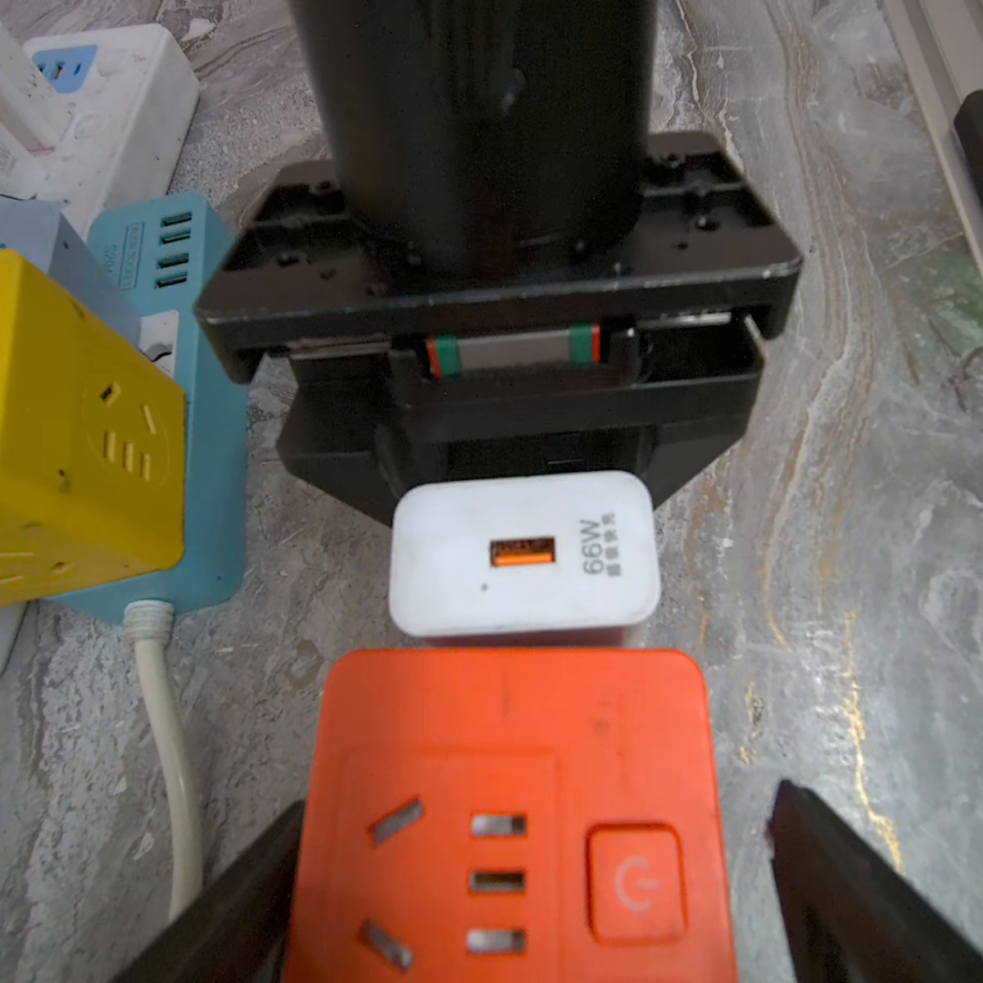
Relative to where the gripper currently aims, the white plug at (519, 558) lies 6 mm left and 36 mm up.
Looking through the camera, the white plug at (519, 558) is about 96 mm away.
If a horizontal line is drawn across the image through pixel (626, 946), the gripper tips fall above it.
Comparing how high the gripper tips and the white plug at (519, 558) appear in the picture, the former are lower.
